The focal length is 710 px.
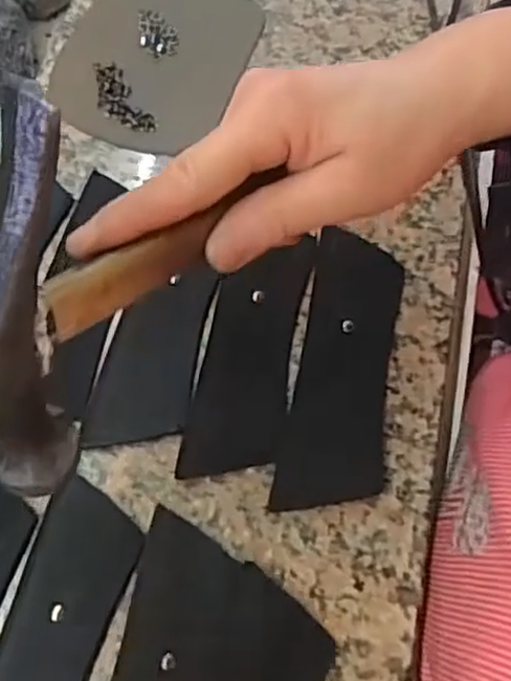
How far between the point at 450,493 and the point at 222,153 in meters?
0.22

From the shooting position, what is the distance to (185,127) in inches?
17.84

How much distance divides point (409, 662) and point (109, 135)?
343 millimetres

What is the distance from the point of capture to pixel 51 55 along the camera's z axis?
47.4 cm

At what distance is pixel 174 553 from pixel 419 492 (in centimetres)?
12.7

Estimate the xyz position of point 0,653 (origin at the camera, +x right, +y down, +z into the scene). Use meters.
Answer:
(-0.122, 0.145, 0.340)

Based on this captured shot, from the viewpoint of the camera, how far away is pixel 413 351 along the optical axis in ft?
1.33

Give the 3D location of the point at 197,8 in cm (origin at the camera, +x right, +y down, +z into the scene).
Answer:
(-4.3, -24.1, 49.1)

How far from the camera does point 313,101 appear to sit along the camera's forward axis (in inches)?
9.49

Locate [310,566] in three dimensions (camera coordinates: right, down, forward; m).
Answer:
(0.025, 0.108, 0.362)

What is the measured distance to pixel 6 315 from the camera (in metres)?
0.20

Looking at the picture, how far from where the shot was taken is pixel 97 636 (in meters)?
0.35

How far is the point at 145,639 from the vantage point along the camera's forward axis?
13.58 inches

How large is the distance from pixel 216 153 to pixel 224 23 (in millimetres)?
298

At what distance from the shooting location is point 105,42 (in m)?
0.47

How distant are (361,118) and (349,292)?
182 mm

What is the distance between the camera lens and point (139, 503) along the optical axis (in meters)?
0.37
